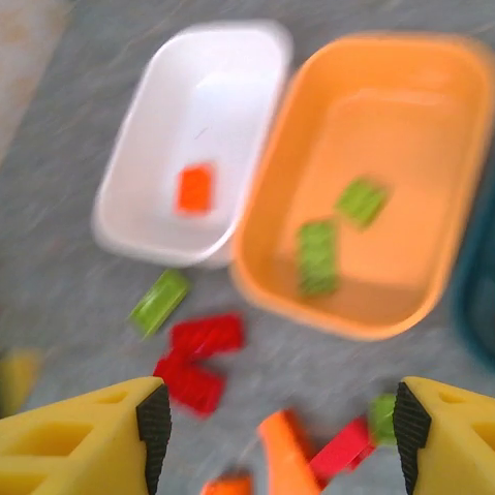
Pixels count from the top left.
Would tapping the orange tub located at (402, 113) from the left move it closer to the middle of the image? no
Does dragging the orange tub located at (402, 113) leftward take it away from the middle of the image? no
